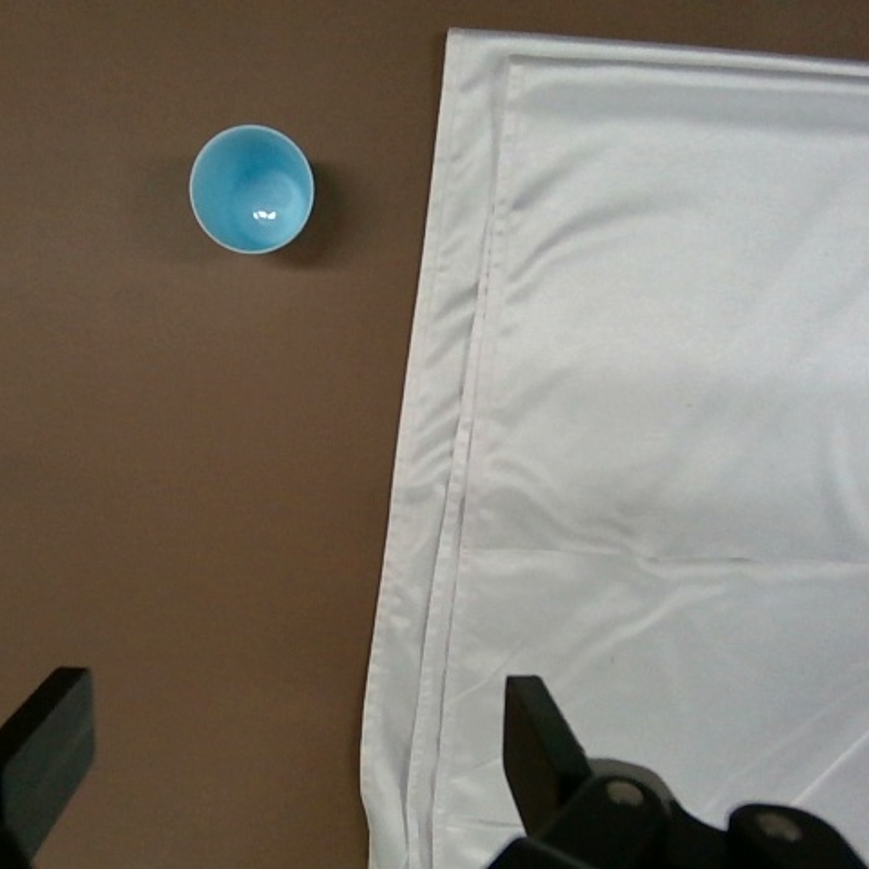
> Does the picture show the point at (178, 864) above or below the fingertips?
Below.
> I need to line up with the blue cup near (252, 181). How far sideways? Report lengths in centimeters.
5.7 centimeters to the left.
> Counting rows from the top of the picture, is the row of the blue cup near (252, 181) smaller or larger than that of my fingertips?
Smaller.
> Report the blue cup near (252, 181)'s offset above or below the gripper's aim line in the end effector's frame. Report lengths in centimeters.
22.0 centimeters up.
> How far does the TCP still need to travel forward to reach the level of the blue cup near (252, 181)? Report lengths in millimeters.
362 millimeters.
